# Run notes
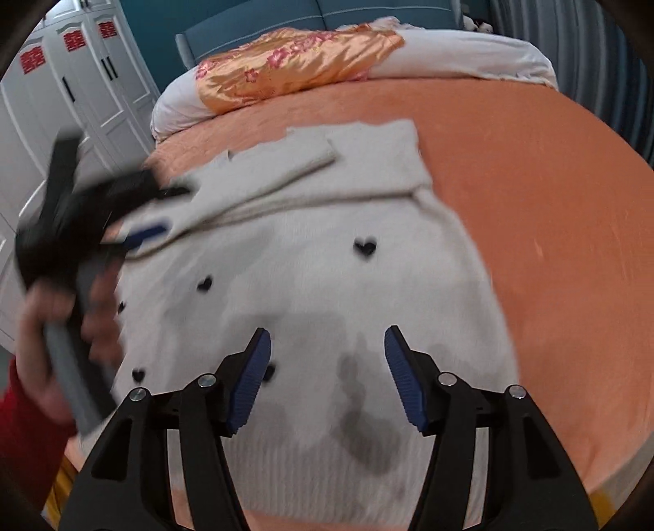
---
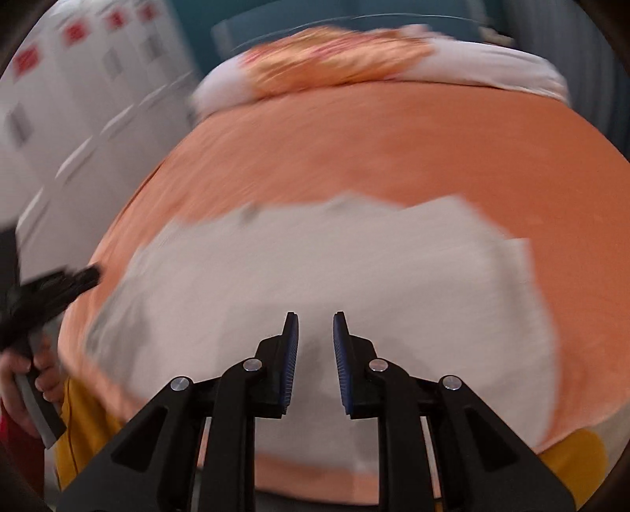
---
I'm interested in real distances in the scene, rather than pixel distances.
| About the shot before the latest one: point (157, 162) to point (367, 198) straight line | 77 cm. |
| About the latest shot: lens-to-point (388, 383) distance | 7 cm. |
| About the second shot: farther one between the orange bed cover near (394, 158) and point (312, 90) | Point (312, 90). |
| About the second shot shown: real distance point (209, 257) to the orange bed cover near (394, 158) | 31 cm. |
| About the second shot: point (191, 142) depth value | 74 cm. |
